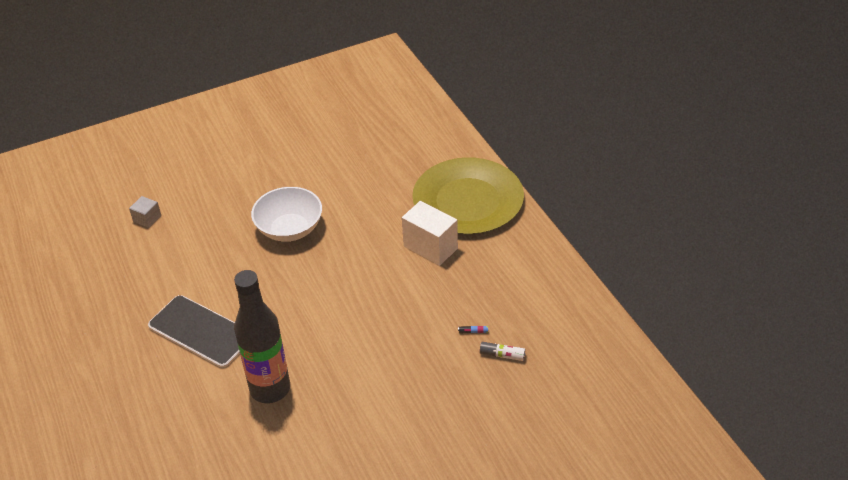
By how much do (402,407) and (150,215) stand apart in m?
0.57

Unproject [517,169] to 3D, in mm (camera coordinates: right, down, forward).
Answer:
(246, -186, 2879)

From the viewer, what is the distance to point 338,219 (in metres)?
1.82

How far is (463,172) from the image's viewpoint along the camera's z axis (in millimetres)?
1880

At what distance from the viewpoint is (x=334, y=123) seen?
199.9 centimetres

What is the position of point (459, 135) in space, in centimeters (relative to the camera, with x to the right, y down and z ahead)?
(6.4, -18.8, 196.3)

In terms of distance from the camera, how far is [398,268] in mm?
1737

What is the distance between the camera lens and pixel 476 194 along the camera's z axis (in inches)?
72.69

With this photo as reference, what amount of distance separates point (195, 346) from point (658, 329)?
48.06 inches

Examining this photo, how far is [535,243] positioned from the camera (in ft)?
5.79

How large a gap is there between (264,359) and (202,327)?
20.3cm

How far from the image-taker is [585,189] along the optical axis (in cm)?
281.6

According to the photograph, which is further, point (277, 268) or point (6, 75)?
point (6, 75)

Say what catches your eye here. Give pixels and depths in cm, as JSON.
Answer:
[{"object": "bowl", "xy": [287, 213], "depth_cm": 182.8}, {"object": "cube", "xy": [145, 212], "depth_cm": 179.9}]

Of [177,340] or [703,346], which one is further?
[703,346]

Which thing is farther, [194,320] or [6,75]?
[6,75]

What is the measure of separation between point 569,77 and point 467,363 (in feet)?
5.64

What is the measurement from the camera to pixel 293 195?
1825 mm
